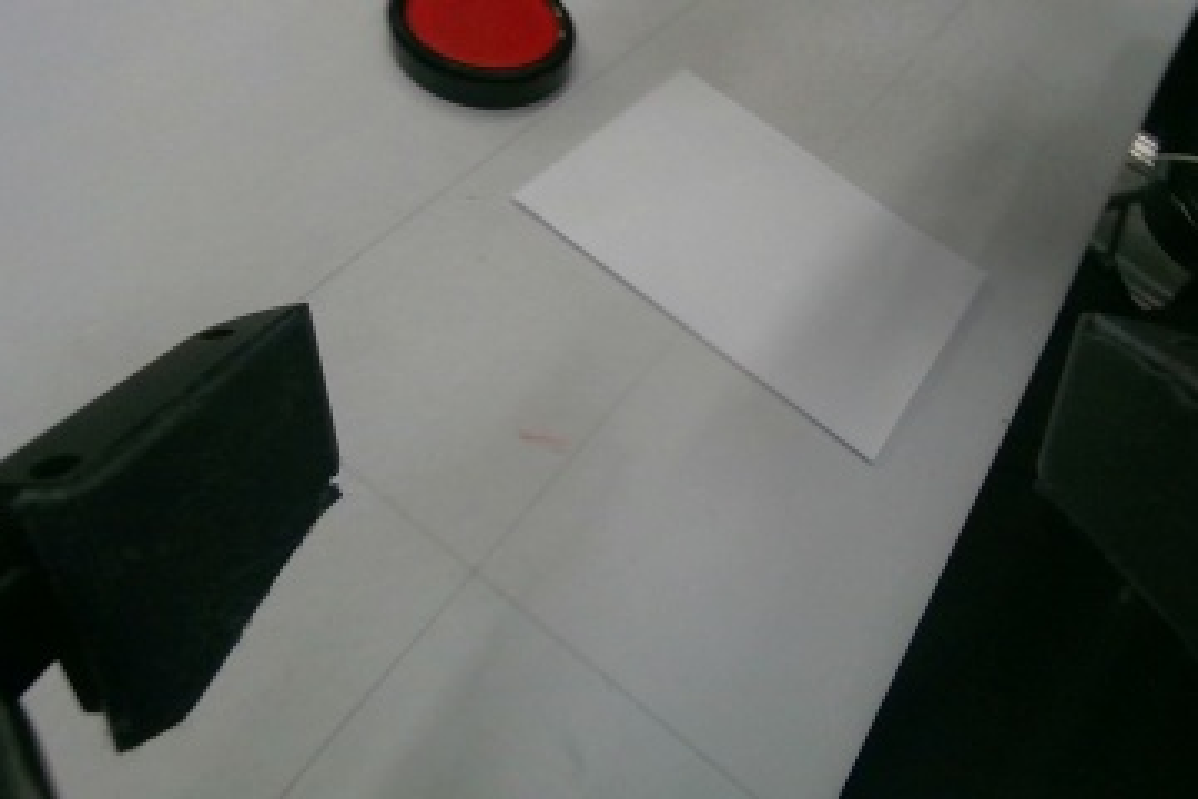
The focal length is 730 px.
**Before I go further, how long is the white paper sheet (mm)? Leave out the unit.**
148

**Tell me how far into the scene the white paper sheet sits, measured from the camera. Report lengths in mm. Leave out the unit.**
262

